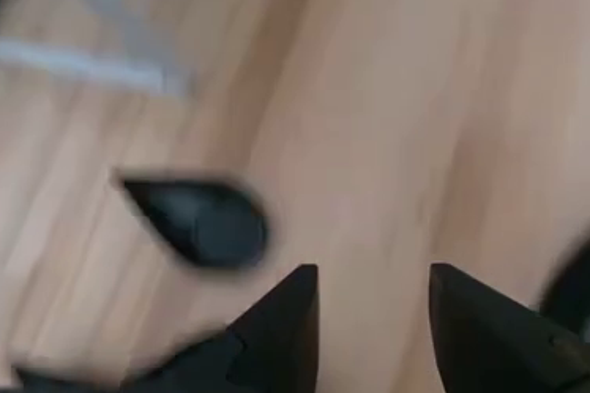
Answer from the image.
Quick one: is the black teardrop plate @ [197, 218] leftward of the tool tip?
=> yes
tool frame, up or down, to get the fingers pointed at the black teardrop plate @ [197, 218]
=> down
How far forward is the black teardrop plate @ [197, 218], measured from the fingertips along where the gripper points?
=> roughly 0.149 m
